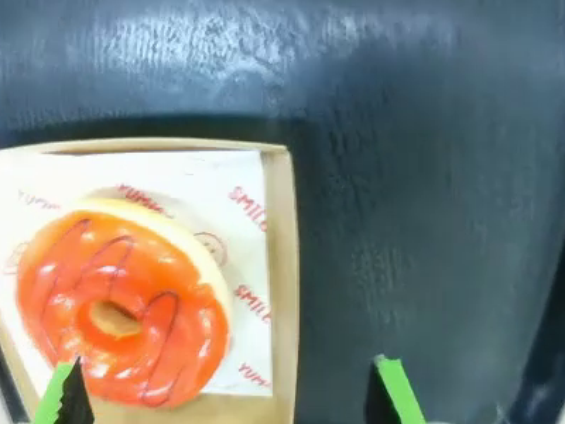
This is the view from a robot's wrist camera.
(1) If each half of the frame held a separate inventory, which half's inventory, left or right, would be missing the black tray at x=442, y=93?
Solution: left
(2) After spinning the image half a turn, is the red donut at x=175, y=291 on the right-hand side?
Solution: yes
